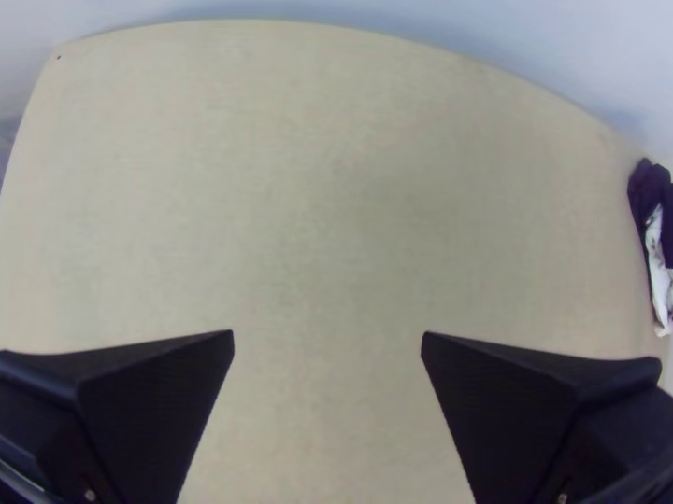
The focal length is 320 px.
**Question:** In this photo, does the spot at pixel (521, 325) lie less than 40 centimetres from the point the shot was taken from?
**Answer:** yes

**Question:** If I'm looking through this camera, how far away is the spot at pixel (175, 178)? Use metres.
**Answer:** 0.269 metres

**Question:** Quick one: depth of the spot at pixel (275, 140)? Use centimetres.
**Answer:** 29.3 centimetres

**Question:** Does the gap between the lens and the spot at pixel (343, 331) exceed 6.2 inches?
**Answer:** yes

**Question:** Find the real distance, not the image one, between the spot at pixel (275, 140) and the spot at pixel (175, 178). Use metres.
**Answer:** 0.102 metres

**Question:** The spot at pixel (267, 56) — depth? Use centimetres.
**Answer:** 30.5 centimetres

